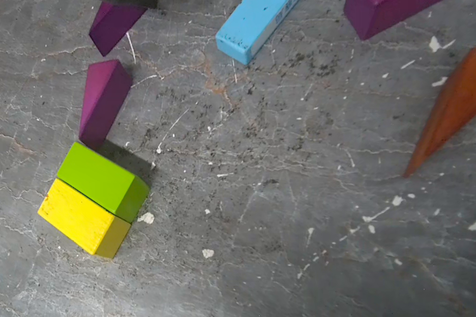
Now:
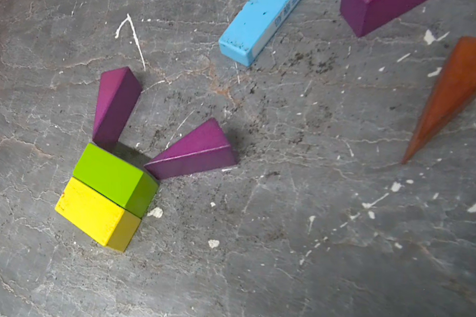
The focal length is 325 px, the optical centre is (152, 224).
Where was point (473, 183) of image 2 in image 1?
[475, 200]
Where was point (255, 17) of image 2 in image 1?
[255, 12]
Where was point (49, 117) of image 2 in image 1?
[30, 108]
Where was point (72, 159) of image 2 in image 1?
[56, 157]
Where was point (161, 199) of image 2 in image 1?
[153, 203]
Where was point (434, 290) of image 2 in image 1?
[433, 309]
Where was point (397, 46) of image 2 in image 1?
[401, 51]
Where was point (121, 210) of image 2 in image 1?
[110, 216]
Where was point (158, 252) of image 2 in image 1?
[149, 260]
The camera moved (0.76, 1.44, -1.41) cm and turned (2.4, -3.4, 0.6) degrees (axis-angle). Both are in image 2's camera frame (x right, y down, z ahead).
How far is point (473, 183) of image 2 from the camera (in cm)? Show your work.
Match in image 1: (475, 200)
Lens distortion: small
Corrected for the turn = (475, 200) rotated by (-2.4, 3.4, -0.6) degrees = (515, 209)
Shift in x = 515 − 473 = 42 px
Pixels from centre = 515 − 152 = 363 px
Depth = (focal length × move right − pixels from centre × move ahead) ÷ shift = (325 × 0.76 − 363 × (-1.41)) ÷ 42 = (247 − (-511.83)) ÷ 42 = 758.83 ÷ 42 = 18.1 cm
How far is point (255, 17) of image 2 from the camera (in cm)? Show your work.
Match in image 1: (255, 12)
Lens distortion: small, but non-square pixels can throw off triangulation
Estimated depth ≈ 24.4 cm
